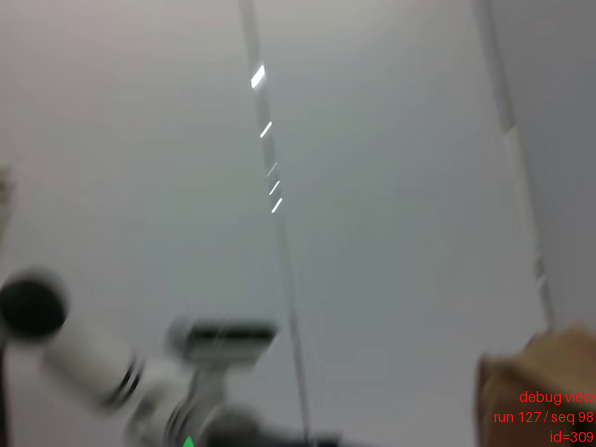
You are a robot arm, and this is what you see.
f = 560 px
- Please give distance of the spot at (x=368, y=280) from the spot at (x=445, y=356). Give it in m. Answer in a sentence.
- My estimate is 0.170 m.
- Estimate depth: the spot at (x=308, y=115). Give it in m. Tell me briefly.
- Roughly 0.927 m.
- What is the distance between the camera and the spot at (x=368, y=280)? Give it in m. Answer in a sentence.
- The depth is 0.895 m.
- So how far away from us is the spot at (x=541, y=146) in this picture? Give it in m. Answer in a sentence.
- That's 0.877 m.
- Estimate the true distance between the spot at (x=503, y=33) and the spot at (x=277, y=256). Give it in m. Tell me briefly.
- Just about 0.512 m.
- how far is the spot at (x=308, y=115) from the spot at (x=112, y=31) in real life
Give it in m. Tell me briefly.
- 0.334 m or so.
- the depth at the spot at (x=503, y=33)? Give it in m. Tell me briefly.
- Looks like 0.920 m.
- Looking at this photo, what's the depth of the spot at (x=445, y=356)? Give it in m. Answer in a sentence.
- I'd say 0.895 m.
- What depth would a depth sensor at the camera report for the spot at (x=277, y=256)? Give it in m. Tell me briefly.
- 0.877 m, roughly.
